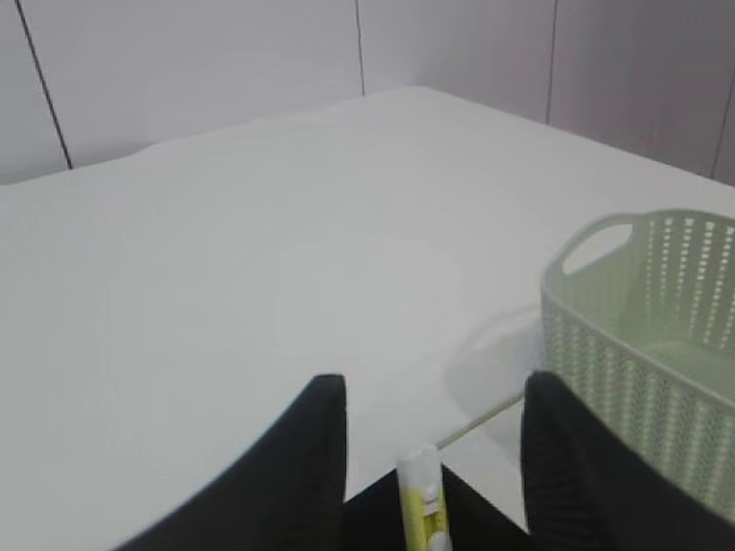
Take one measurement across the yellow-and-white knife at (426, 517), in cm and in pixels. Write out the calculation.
Actual span: about 1.4 cm
Endpoints: (403, 520), (446, 515)
Apparent span = sqrt((446 - 403)^2 + (520 - 515)^2) = 43 px
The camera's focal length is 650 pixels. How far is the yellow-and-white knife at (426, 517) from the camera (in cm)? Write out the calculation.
Distance from the camera = focal length * actual span / apparent span = 650 * 1.4 / 43 = 21.2 cm
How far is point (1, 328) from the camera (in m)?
0.462
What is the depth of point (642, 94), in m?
1.348
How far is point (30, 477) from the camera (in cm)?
34.7
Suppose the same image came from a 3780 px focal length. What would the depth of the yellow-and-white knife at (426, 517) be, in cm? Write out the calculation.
Distance from the camera = focal length * actual span / apparent span = 3780 * 1.4 / 43 = 123.1 cm
